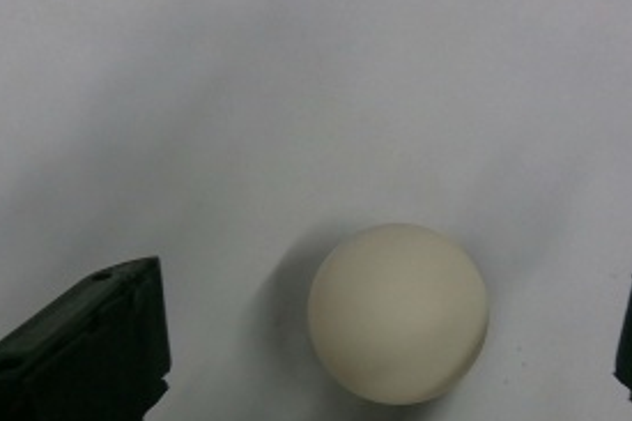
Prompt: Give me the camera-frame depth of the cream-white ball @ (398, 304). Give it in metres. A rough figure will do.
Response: It's 0.09 metres away.

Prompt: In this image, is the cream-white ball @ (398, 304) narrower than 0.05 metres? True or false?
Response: true

